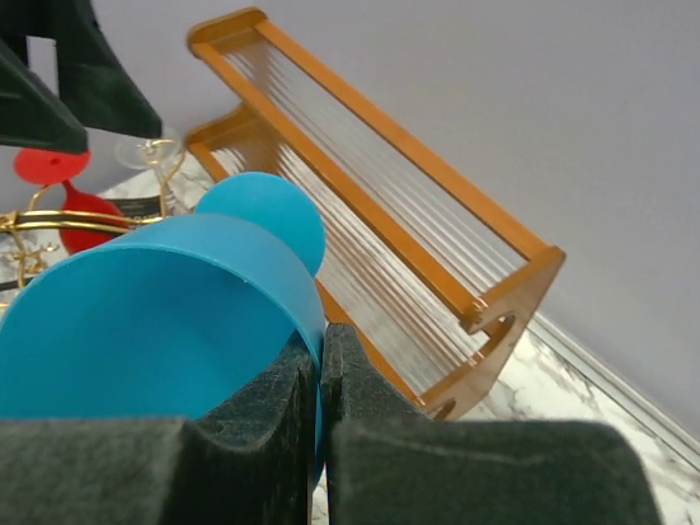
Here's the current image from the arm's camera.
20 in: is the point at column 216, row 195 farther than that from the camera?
No
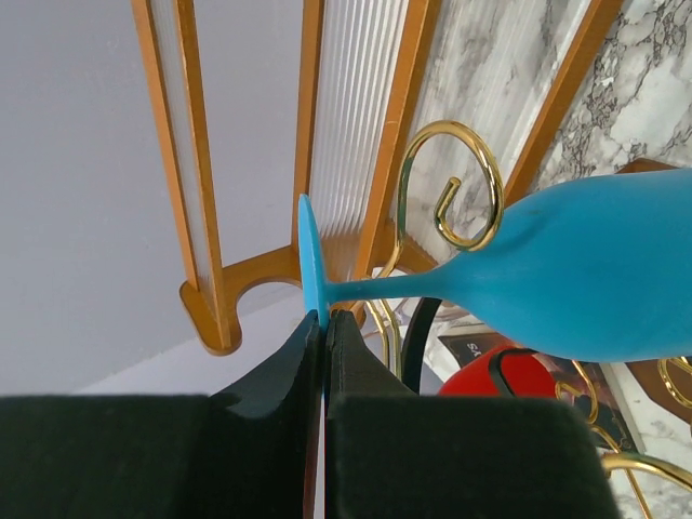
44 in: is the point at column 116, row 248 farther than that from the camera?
No
